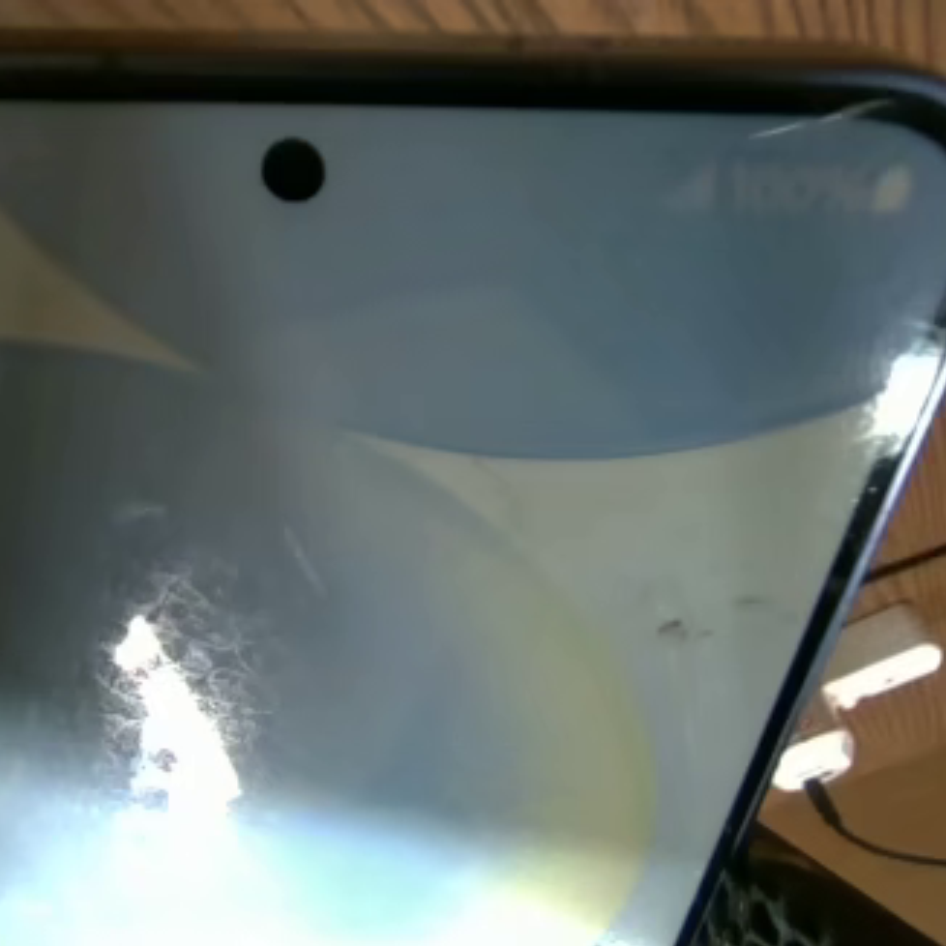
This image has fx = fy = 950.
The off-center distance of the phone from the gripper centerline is 0.001 m right.
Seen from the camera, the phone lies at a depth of 0.061 m.
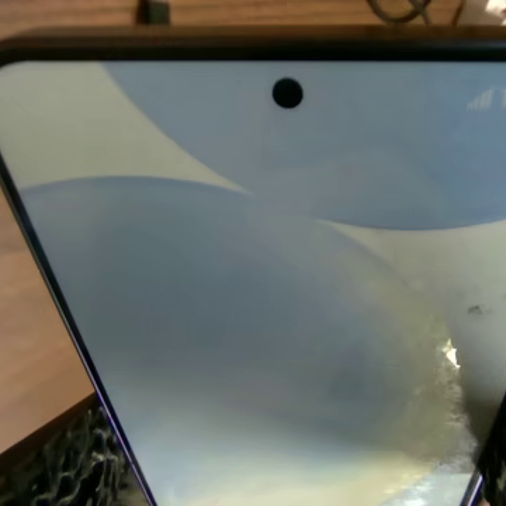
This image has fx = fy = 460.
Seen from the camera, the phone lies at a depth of 0.059 m.
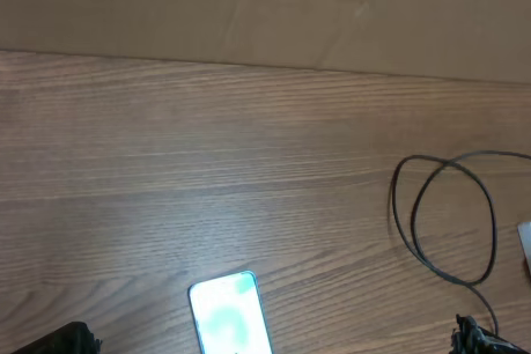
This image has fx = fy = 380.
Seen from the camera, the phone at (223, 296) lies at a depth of 0.414 m.
